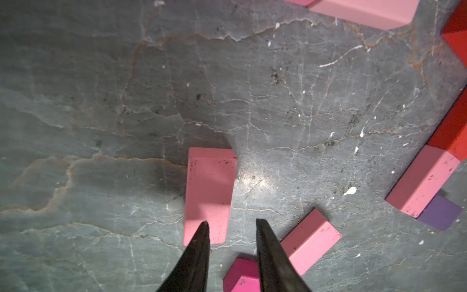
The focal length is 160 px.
<question>right shift needed to reach the mid-pink block at 211,174?
A: Yes
B: No</question>
<answer>B</answer>
<question>how much sideways and how much vertical for the gripper to target the pale pink block at 313,236
A: 6.6 centimetres to the right and 3.7 centimetres down
B: 6.6 centimetres to the left and 3.7 centimetres up
C: 6.6 centimetres to the left and 3.7 centimetres down
D: 6.6 centimetres to the right and 3.7 centimetres up</question>
<answer>A</answer>
<question>In the direction the gripper is pointing, how far off is the mid-pink block at 211,174?</question>
<answer>1.1 centimetres</answer>
